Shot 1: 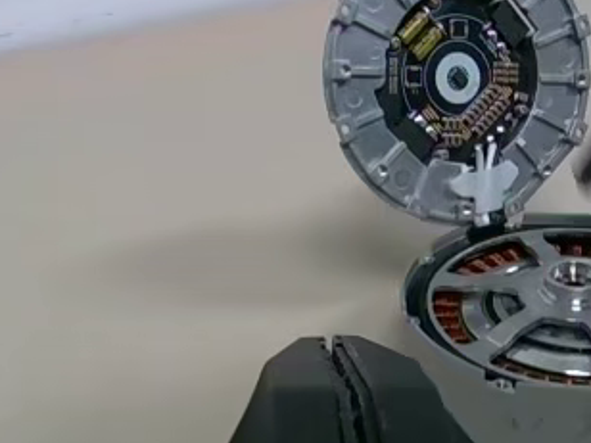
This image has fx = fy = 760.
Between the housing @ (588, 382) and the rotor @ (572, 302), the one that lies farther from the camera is the rotor.
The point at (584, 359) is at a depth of 7in.
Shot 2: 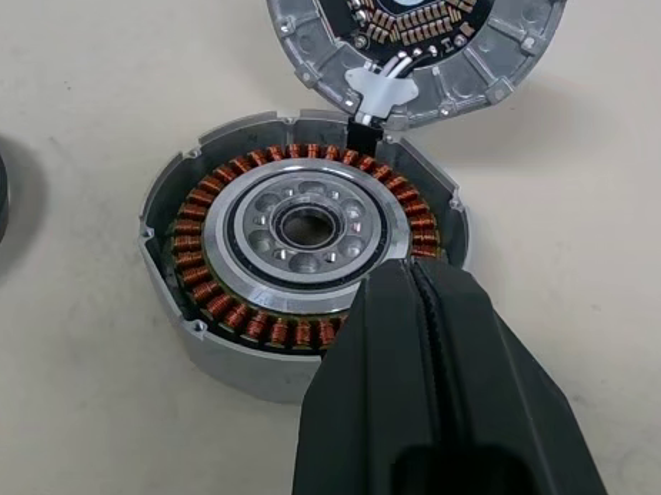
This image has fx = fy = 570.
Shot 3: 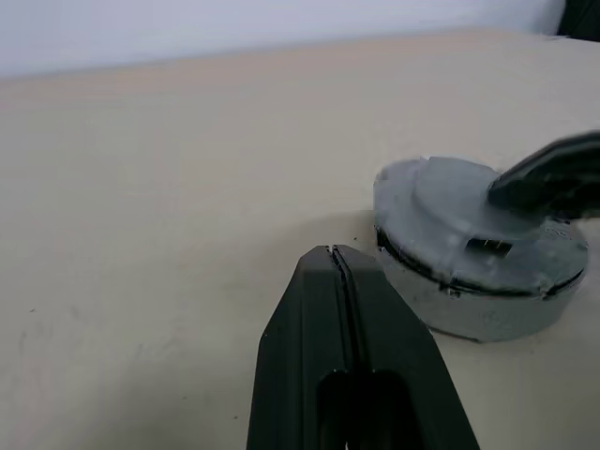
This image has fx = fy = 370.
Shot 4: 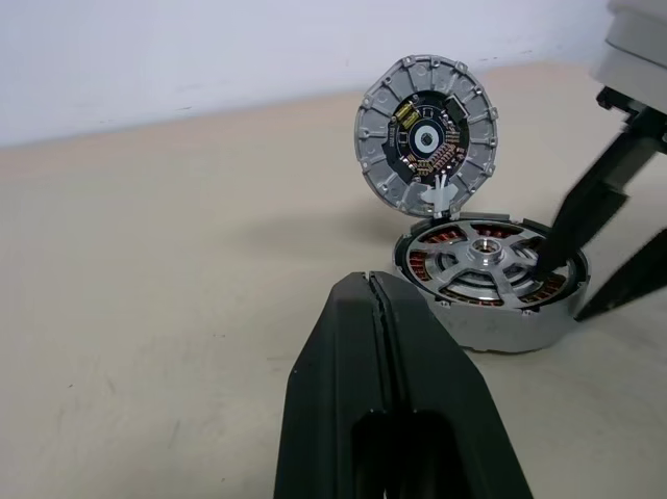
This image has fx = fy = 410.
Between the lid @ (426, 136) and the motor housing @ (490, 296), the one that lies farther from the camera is the lid.
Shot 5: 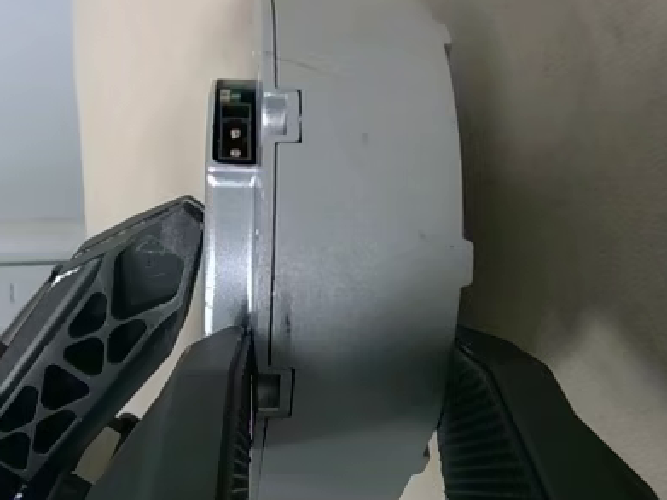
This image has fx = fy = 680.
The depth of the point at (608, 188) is 4in.
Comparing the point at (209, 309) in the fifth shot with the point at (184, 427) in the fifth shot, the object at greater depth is the point at (209, 309) in the fifth shot.
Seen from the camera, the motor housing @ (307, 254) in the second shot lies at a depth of 6in.
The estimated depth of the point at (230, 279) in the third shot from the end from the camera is 7in.
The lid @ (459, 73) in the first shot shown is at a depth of 10in.
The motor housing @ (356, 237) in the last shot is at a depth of 3in.
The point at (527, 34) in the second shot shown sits 6in from the camera.
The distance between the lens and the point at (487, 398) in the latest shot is 3in.
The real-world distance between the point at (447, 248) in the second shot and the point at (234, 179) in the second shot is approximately 3in.
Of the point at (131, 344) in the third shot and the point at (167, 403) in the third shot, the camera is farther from the point at (131, 344) in the third shot.
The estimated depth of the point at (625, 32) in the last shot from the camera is 4in.
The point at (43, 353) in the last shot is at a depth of 5in.
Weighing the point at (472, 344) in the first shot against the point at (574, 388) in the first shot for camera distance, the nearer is the point at (574, 388) in the first shot.
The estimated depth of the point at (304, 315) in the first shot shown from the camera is 10in.
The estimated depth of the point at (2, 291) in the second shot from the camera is 7in.
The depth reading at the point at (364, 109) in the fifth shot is 4in.
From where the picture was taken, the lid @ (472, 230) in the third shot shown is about 6in away.
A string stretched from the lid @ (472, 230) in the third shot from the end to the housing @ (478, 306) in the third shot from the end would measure 1in.
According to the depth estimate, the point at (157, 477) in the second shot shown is 6in from the camera.
